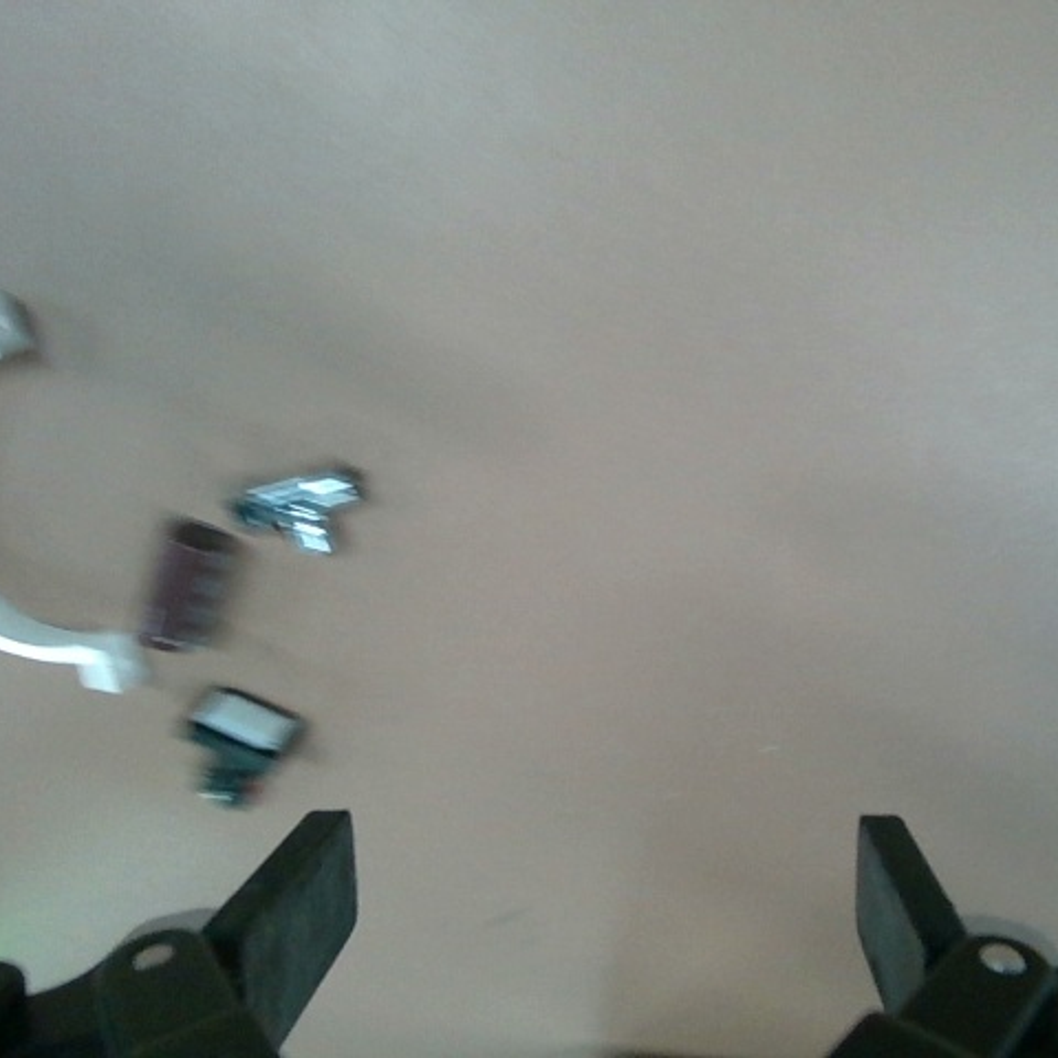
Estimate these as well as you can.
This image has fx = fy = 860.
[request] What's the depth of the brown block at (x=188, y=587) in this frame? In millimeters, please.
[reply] The camera is 414mm from the brown block at (x=188, y=587).
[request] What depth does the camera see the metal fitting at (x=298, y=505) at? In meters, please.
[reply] The depth is 0.406m.
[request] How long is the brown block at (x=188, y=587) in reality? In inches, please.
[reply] Probably 2.6in.
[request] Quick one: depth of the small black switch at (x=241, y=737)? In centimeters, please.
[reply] Close to 42.9cm.
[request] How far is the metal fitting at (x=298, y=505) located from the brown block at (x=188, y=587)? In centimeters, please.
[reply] About 7.1cm.
